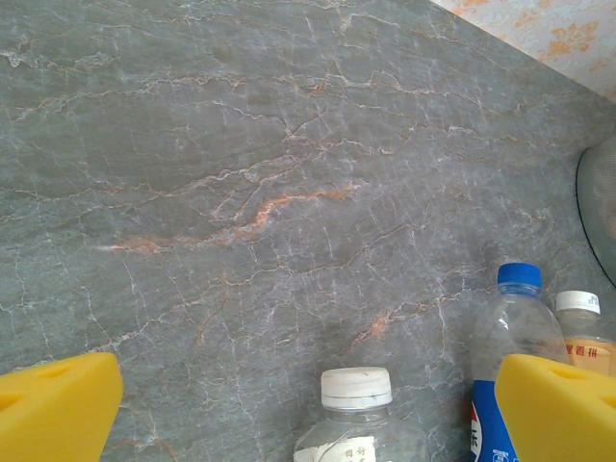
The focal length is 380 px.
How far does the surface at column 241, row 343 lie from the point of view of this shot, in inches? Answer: 8.8 inches
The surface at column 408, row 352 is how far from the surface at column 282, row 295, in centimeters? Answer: 10.6 centimeters
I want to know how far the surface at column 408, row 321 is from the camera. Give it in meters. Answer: 0.281 meters
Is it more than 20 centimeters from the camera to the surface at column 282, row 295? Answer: Yep
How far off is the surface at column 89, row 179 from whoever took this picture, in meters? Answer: 0.208 meters
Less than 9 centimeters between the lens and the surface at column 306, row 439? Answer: Nope
